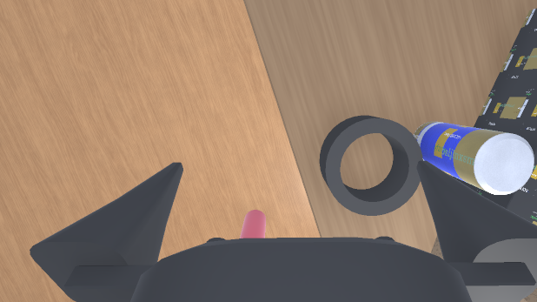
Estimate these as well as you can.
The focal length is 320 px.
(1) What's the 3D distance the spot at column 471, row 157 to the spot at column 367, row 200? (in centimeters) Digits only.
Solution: 12
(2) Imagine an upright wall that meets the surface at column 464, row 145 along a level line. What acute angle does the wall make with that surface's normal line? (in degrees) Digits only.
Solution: 90
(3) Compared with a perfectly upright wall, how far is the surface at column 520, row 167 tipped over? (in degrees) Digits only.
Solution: 90
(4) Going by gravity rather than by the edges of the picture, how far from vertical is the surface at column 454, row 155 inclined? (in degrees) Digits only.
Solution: 0
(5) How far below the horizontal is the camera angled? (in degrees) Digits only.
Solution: 80
